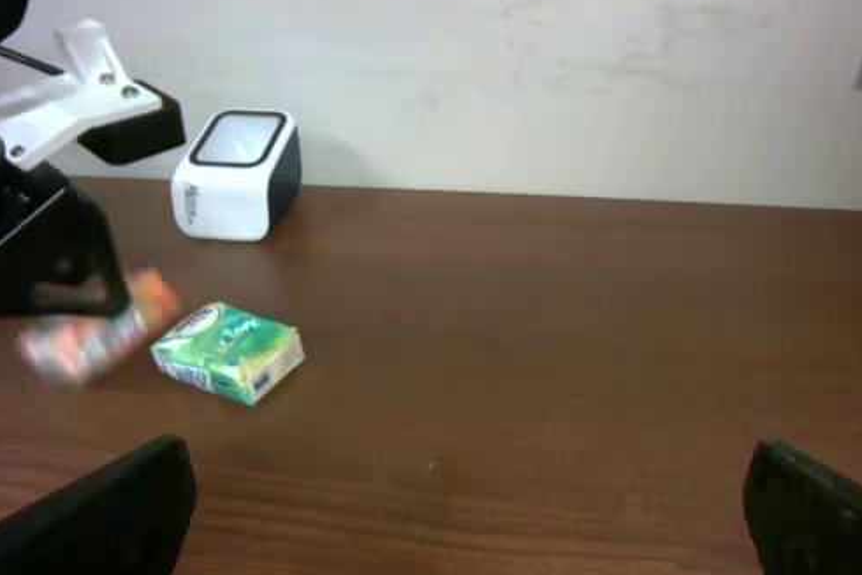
How far forward, along the gripper's axis, is the packet located at (x=76, y=347) from the tips of the jaws? I need it in centimetres.
=> 21.3 cm
